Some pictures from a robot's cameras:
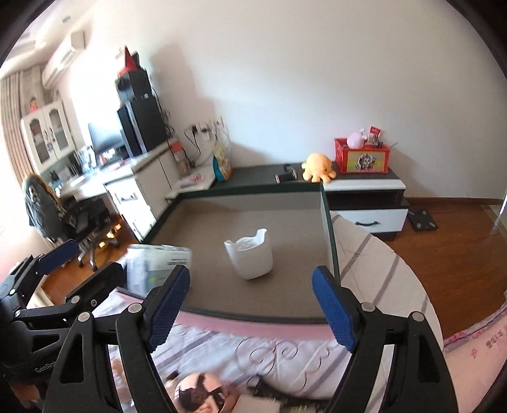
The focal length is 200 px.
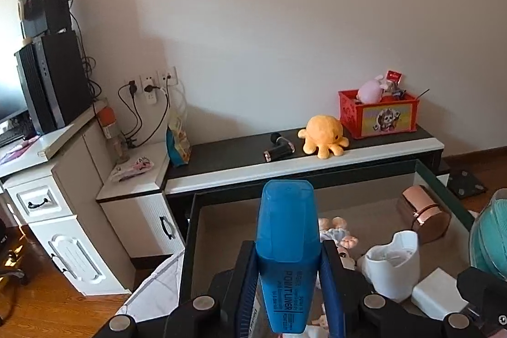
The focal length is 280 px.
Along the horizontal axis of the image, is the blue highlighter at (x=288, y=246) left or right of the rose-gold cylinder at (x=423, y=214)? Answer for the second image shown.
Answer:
Left.
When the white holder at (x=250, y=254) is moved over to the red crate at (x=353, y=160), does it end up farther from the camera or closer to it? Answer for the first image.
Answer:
Farther.
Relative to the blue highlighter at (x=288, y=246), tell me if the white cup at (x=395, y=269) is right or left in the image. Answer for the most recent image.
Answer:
Right.
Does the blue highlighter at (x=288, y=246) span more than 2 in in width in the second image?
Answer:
No.
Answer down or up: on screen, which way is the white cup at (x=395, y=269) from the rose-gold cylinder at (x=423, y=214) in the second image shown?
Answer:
Down.
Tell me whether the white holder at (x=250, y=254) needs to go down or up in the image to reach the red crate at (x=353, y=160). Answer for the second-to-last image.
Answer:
Up.
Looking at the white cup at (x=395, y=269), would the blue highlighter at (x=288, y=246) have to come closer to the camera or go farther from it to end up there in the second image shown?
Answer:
Farther.
